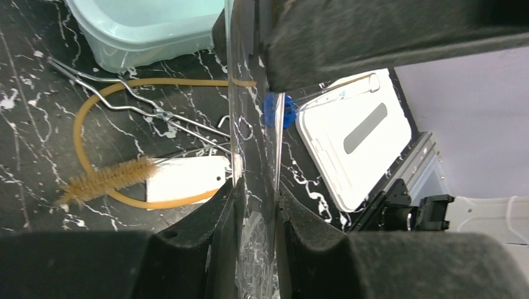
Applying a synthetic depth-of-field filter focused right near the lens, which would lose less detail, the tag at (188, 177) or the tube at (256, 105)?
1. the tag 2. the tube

2

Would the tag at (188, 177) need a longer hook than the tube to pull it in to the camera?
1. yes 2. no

1

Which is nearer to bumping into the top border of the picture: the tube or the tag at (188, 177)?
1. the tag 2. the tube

2

